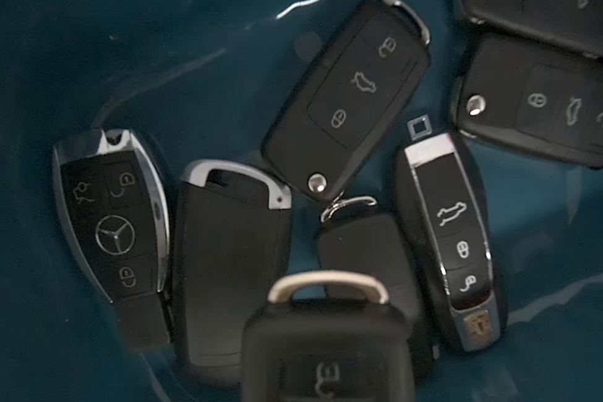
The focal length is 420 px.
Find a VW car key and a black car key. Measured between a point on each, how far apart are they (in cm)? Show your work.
VW car key: at (234, 206), depth ≈ 13.9 cm
Black car key: at (350, 98), depth ≈ 13.3 cm
Difference in the image plane ≈ 5.0 cm
Depth difference = 13.9 - 13.3 = 0.6 cm
Distance = √(difference in the image plane² + depth difference²) = √(5.0² + 0.6²) = 5.0 cm
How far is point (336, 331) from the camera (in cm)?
7.9
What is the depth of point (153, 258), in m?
0.14
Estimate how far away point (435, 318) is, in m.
0.15
